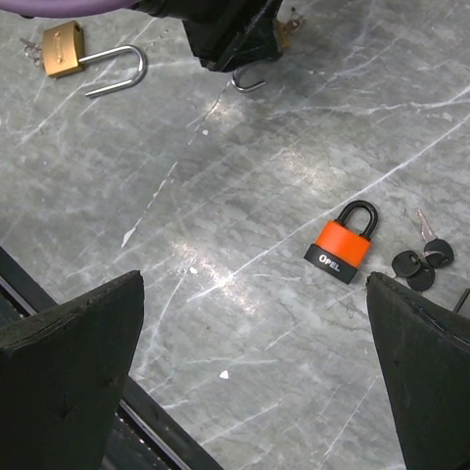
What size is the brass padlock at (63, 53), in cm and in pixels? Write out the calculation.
Physical size ≈ 5.7 cm
Endpoints: (58, 25), (68, 73)
Size in the image = √((68 − 58)² + (73 − 25)²) = 49 px
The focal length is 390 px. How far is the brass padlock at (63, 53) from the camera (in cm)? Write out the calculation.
Depth = focal length × physical size ÷ size in the image = 390 × 5.7 ÷ 49 = 45.4 cm
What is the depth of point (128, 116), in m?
0.426
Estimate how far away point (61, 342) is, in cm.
9.1
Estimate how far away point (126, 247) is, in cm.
41.5
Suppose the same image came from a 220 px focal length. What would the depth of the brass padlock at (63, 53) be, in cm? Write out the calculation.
Depth = focal length × physical size ÷ size in the image = 220 × 5.7 ÷ 49 = 25.6 cm
